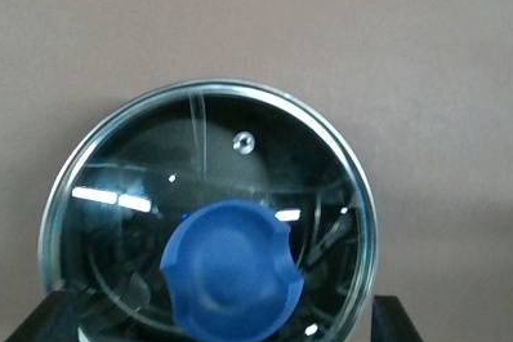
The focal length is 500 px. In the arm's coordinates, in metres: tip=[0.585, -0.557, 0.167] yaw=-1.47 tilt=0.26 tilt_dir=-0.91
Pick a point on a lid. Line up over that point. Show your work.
Lid: at (208, 229)
Spot straight below the gripper: (209, 291)
Offset right in the image ≈ 0.000 m
Offset up in the image ≈ 0.025 m
Image right, in the arm's axes = (cos(yaw), sin(yaw)) = (cos(-1.47), sin(-1.47)) = (0.101, -0.995)
Image up, in the arm's axes = (-sin(yaw), cos(yaw)) = (0.995, 0.101)
Move = offset right × image right + offset up × image up = 0.000 × (0.101, -0.995) + 0.025 × (0.995, 0.101) = (0.025, 0.003) m
New position = tip + move = (0.585, -0.557) + (0.025, 0.003) = (0.610, -0.554) m
Length of the move = √(0.025² + 0.003²) = 0.025 m
Lined up before the move (within 0.02 m)? 0.025 ≥ 0.02, so no
